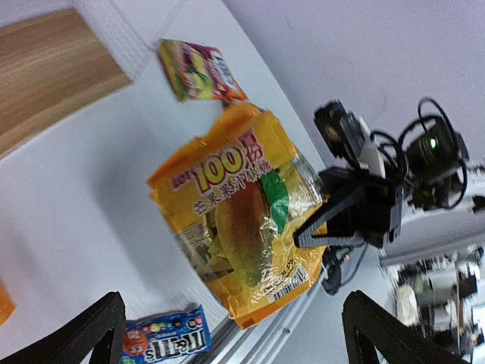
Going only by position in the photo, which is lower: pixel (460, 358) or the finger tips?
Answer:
Pixel (460, 358).
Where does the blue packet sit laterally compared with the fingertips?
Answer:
Left 8.6 centimetres.
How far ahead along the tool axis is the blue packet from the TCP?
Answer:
~7.7 centimetres.
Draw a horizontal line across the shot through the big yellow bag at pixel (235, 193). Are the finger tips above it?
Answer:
No.
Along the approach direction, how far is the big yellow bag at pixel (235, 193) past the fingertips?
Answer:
~11.7 centimetres.
